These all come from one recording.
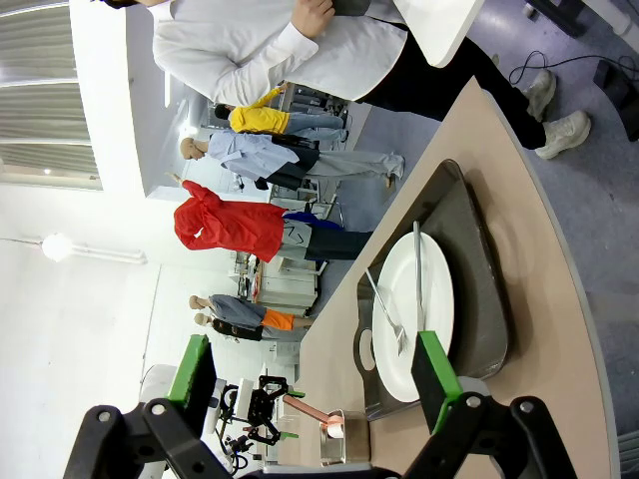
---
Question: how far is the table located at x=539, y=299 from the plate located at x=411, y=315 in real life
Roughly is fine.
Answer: That's roughly 25 centimeters.

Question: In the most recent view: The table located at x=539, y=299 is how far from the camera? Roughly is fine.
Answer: About 31 centimeters from the camera.

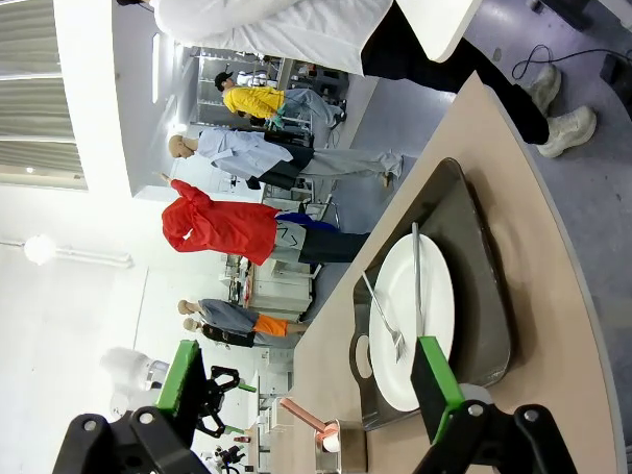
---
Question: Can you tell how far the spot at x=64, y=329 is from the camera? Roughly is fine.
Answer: Approximately 435 centimeters.

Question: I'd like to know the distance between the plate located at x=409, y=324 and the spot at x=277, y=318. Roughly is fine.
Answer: Approximately 427 centimeters.

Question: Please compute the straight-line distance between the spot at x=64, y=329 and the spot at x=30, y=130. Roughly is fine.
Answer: 274 centimeters or so.

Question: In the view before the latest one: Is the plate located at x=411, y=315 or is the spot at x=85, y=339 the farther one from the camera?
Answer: The farther one is the spot at x=85, y=339.

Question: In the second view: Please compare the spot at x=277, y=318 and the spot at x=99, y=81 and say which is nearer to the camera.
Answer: That's the spot at x=99, y=81.

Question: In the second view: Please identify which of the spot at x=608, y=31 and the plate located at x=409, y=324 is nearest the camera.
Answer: the plate located at x=409, y=324

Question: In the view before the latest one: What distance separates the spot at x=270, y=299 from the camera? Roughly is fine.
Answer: I'd say 453 centimeters.

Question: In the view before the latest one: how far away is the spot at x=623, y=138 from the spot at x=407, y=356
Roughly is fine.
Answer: Approximately 106 centimeters.

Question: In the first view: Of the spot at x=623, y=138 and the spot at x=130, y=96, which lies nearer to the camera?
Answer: Closer: the spot at x=623, y=138

